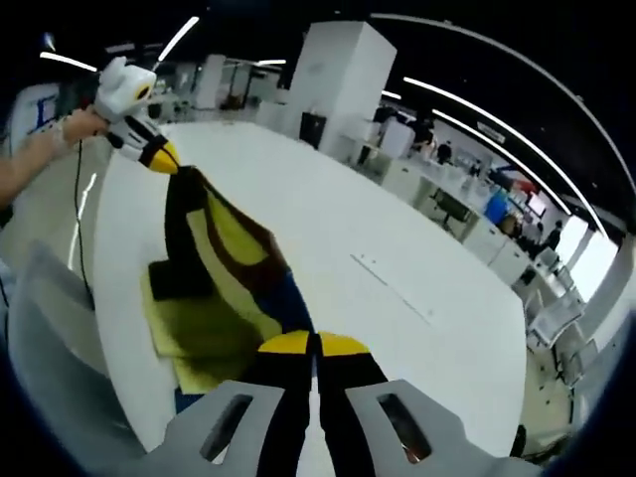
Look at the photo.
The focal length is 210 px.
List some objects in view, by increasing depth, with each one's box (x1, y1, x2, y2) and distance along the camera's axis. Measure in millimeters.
white cabinet: [463, 218, 507, 265]; 1619 mm
white cabinet: [382, 160, 421, 206]; 2144 mm
black office chair: [433, 189, 470, 235]; 2538 mm
black office chair: [147, 103, 162, 119]; 3327 mm

